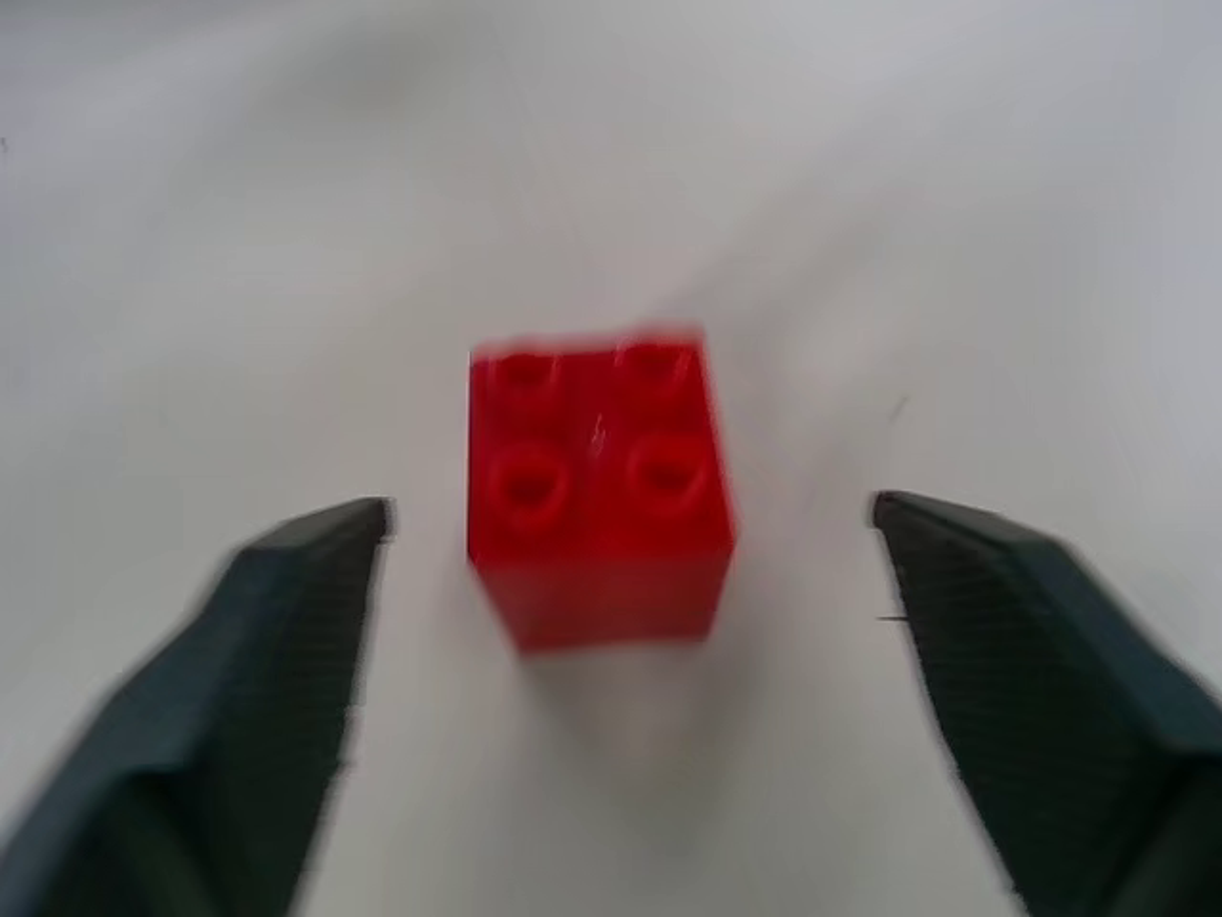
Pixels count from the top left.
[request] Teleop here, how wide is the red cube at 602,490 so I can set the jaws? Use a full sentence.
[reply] The red cube at 602,490 has a width of 3.4 cm.
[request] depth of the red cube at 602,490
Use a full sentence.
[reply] Along the camera's viewing axis, the red cube at 602,490 is 9.9 cm out.
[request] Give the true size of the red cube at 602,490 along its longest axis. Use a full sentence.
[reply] The physical length of the red cube at 602,490 comes to roughly 4.8 cm.
